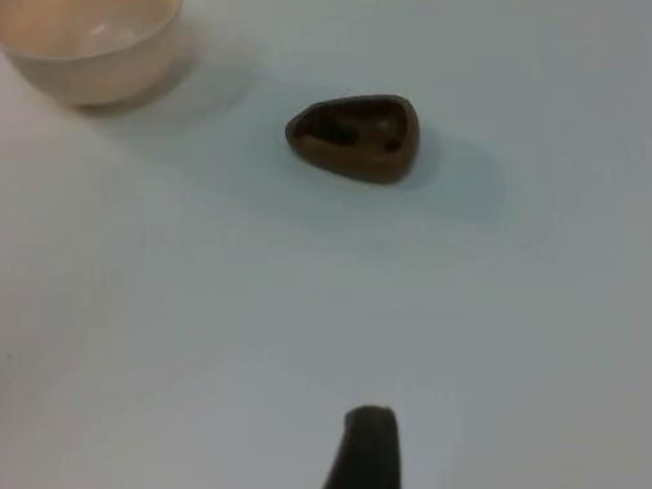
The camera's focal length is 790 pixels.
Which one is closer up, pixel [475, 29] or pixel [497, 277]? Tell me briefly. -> Pixel [497, 277] is closest.
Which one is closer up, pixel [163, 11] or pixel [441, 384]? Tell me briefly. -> Pixel [441, 384] is closest.
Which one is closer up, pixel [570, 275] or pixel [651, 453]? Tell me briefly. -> Pixel [651, 453] is closest.
